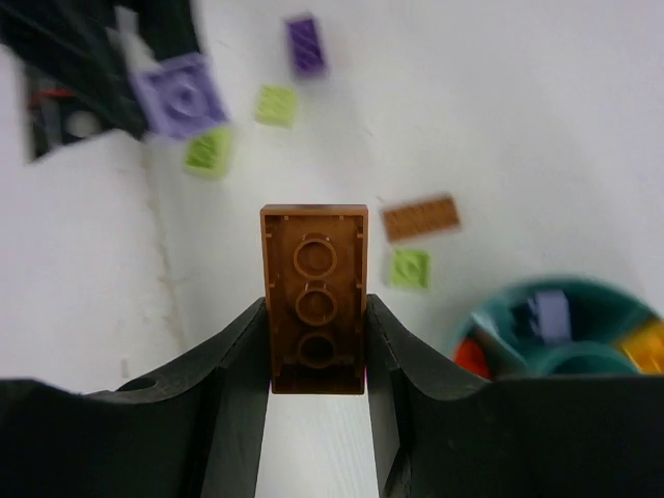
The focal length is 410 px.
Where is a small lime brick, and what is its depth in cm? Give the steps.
Position in the image: (277, 101)
Endpoints: (258, 102), (295, 109)
Size in the image = sqrt((295 - 258)^2 + (109 - 102)^2) = 38 px
Real size ≈ 3.5 cm
Distance = focal length * real size / size in the image = 410 * 3.5 / 38 = 37.8 cm
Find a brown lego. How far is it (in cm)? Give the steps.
Position in the image: (314, 244)
Endpoints: (267, 299), (365, 299)
Size in the image = 365 - 267 = 98 px
Real size ≈ 3.1 cm
Distance = focal length * real size / size in the image = 410 * 3.1 / 98 = 13.0 cm
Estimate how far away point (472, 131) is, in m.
0.37
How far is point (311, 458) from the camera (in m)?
0.33
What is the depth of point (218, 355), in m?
0.09
